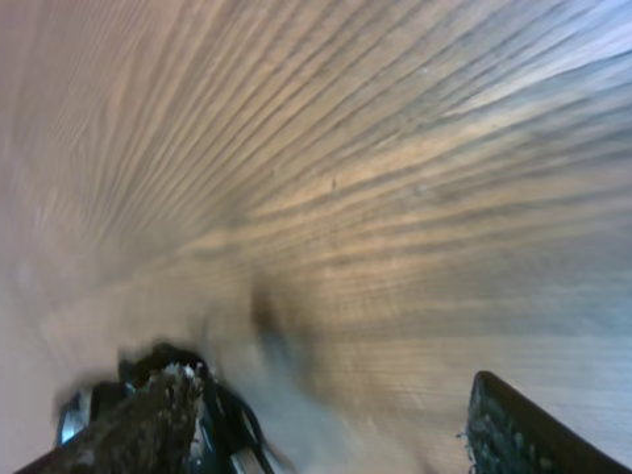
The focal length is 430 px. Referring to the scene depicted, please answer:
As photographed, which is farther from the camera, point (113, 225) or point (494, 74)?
point (113, 225)

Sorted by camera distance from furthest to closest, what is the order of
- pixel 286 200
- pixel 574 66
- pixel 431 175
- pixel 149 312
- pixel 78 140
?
1. pixel 149 312
2. pixel 78 140
3. pixel 286 200
4. pixel 431 175
5. pixel 574 66

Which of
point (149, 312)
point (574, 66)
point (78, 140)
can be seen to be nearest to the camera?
point (574, 66)

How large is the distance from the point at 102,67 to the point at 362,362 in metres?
0.26

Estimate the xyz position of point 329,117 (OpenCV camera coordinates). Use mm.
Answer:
(6, -50, 180)

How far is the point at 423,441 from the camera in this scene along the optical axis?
0.694 ft

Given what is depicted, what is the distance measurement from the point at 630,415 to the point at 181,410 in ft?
0.48

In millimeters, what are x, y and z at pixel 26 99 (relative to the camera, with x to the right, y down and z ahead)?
(-278, -133, 423)

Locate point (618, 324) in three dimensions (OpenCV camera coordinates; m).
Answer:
(0.097, 0.028, 0.131)

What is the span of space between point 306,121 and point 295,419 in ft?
0.66

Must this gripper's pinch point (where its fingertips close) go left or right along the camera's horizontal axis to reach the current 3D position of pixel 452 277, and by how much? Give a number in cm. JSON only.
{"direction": "right", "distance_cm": 4.9}

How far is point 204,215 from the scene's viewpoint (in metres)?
0.28

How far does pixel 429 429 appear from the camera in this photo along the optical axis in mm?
205

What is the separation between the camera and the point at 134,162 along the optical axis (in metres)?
0.32

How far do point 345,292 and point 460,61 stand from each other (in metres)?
0.12

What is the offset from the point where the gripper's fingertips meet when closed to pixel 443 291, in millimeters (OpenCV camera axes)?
(47, -12, 77)

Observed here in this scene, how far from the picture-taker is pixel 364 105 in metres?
0.17

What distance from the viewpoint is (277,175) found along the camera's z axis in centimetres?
21.6

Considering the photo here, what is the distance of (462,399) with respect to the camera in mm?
185

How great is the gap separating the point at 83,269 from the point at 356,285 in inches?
15.67

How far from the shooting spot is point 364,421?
23.8 centimetres

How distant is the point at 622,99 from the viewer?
11.0cm

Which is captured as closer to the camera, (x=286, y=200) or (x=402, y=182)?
(x=402, y=182)

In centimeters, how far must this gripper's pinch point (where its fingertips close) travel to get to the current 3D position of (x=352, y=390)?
15.1

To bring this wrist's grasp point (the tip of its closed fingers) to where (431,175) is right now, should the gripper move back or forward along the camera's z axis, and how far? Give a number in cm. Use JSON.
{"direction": "forward", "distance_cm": 6.3}

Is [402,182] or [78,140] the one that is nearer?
[402,182]

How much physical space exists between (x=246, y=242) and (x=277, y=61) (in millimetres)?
106
